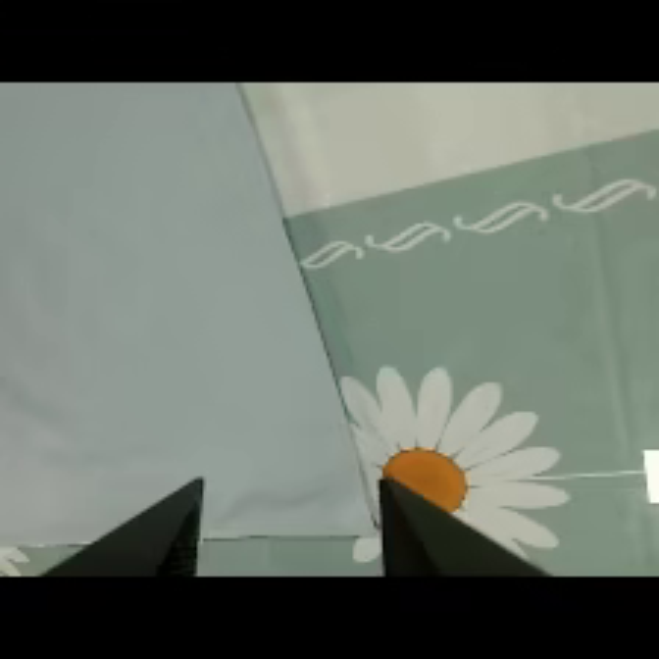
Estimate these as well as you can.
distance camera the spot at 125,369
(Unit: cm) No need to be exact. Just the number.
34
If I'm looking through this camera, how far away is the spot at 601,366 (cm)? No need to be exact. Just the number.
27
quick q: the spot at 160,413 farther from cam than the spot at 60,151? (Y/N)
Y
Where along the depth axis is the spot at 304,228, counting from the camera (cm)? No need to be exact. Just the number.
28
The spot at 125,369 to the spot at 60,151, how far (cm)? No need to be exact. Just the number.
11
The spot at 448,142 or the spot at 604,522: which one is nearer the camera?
spot at 448,142
